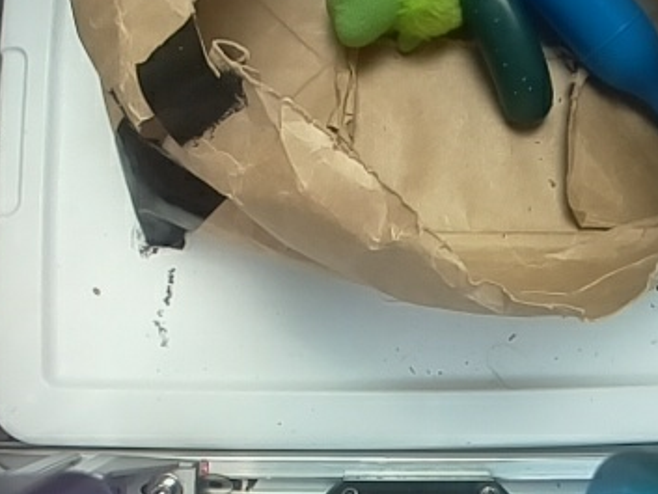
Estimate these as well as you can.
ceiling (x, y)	Not visible.
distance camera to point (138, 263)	288mm.
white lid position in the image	(420, 360)
